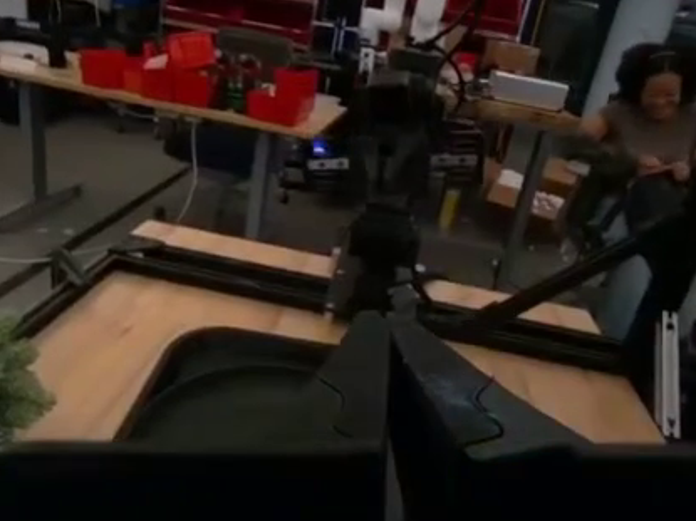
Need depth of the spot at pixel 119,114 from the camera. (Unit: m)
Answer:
~4.797 meters.
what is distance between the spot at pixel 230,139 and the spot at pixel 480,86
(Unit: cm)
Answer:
~121.6 centimeters.
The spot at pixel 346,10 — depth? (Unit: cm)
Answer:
~425.7 centimeters.
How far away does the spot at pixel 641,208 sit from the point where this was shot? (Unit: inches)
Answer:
~84.9 inches.
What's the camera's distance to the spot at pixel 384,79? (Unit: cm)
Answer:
~54.5 centimeters.
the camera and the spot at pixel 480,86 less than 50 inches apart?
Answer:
No.
